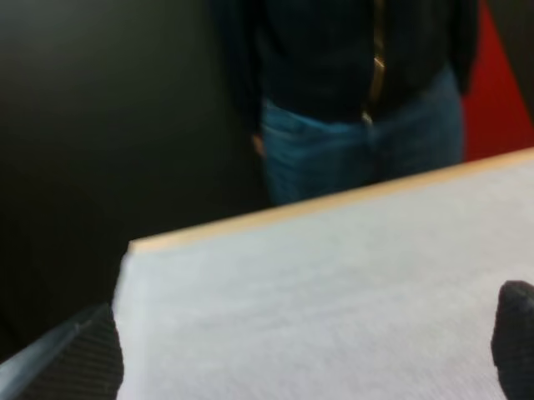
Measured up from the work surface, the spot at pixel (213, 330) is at 0.0 cm.
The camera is 43.6 cm above the work surface.
